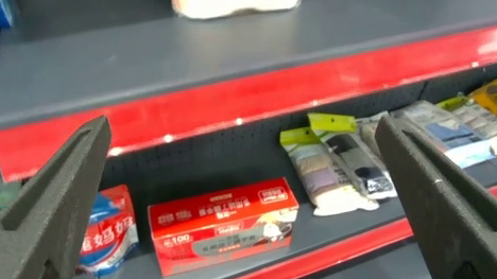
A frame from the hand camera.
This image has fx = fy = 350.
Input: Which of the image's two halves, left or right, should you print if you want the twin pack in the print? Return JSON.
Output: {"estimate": "left"}
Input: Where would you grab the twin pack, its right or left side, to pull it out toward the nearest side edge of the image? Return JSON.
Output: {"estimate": "left"}
